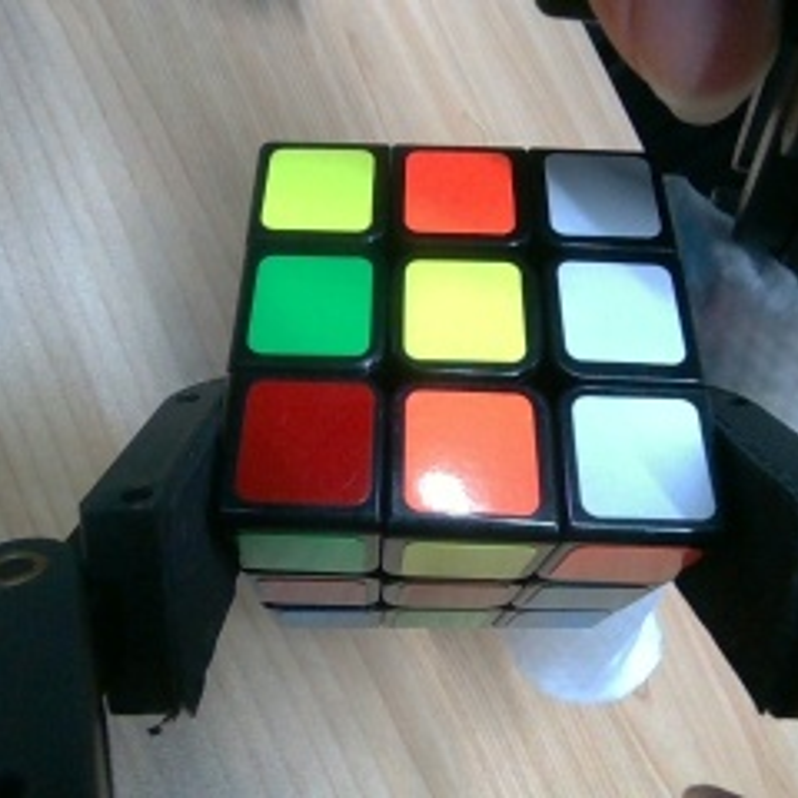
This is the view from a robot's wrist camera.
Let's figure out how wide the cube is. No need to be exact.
I'd estimate 5 centimeters.
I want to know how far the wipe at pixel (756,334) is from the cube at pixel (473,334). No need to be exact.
About 5 centimeters apart.
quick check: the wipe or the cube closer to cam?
The cube is nearer.
